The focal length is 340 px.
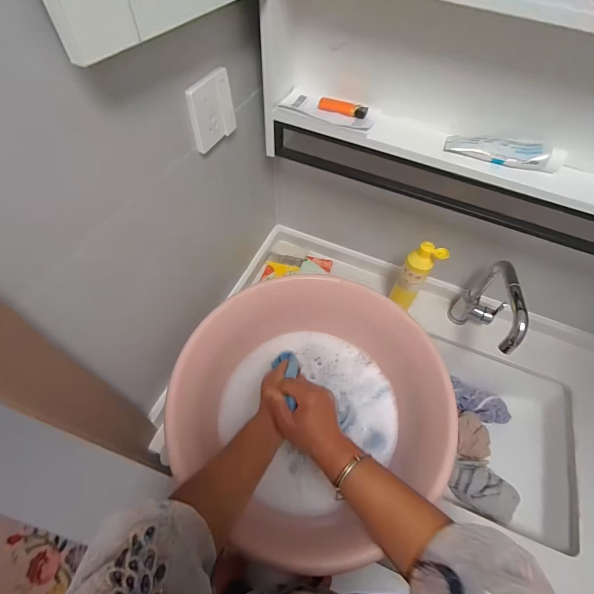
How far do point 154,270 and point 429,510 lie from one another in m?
0.47

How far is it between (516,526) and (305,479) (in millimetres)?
464

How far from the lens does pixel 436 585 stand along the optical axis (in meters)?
0.33

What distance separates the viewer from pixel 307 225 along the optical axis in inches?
34.72

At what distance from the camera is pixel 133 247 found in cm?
45.8

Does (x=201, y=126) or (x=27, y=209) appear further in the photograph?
(x=201, y=126)

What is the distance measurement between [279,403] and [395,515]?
178mm

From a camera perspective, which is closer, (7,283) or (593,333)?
(7,283)

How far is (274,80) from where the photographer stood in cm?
52.1

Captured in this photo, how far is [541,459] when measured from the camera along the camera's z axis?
2.296ft

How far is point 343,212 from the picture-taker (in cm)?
85.1

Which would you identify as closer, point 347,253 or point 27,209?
point 27,209

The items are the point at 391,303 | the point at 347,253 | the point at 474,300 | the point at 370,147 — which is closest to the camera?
the point at 370,147

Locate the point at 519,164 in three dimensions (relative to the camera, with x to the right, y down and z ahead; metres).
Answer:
(0.334, -0.200, 0.480)

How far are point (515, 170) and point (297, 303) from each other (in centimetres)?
41.5

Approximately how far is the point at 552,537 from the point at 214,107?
0.94 m

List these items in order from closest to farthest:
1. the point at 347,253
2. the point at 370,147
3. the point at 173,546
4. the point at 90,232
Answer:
the point at 173,546 < the point at 90,232 < the point at 370,147 < the point at 347,253

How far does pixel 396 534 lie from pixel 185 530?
21.9 cm

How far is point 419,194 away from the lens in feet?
1.89

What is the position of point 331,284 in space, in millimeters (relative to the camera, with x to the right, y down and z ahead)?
(66, -25, 634)

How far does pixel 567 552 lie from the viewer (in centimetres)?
57.4

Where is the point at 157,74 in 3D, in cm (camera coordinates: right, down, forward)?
(-16.0, -25.7, 38.8)

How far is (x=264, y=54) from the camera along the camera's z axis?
19.08 inches
